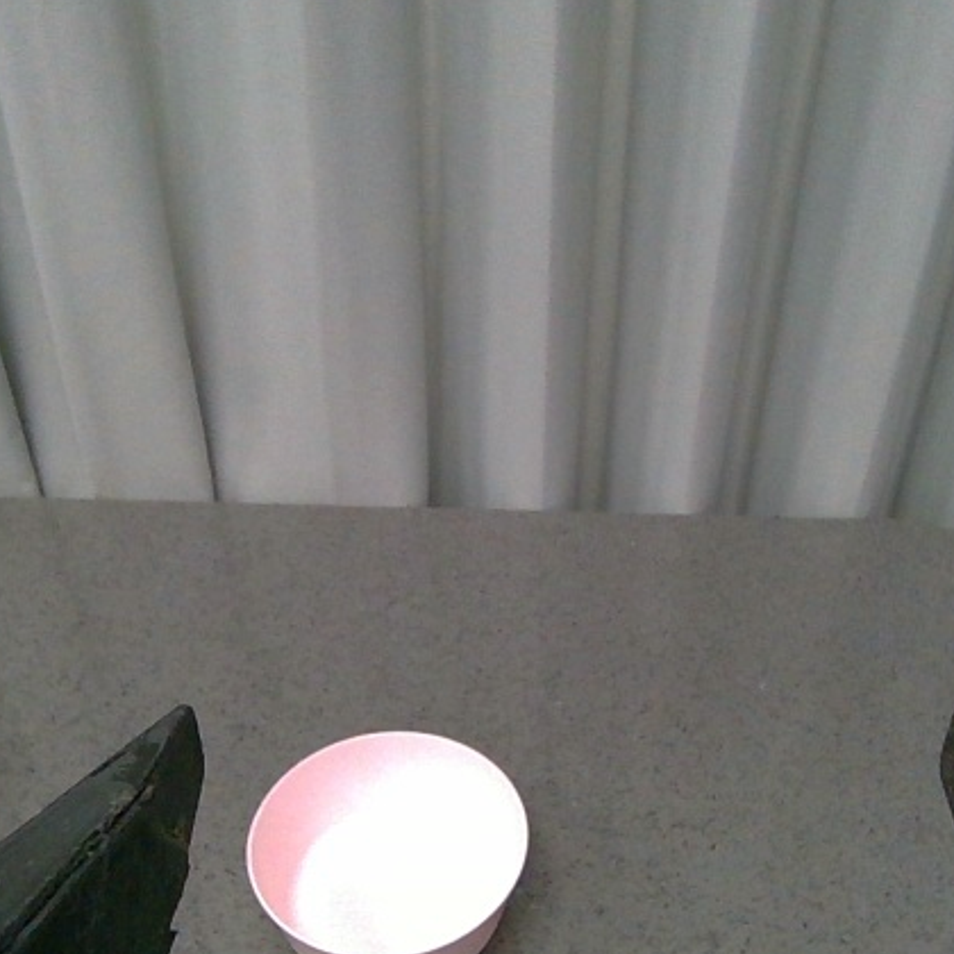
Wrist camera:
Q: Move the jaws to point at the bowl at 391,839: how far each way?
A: Left: 5.2 cm; down: 28.6 cm
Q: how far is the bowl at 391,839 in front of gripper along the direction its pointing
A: 23.2 cm
